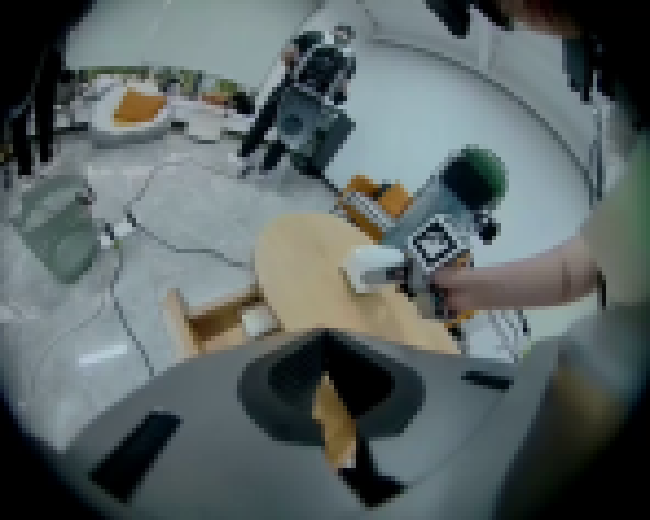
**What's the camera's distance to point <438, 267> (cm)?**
19.4 cm

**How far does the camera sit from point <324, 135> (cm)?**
177.2 cm

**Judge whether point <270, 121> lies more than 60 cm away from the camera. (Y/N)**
Y

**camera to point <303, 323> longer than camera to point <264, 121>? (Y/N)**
N

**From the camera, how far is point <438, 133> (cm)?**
128.3 cm

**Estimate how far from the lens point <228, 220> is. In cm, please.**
82.3 cm

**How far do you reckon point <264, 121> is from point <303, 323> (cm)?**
161.9 cm

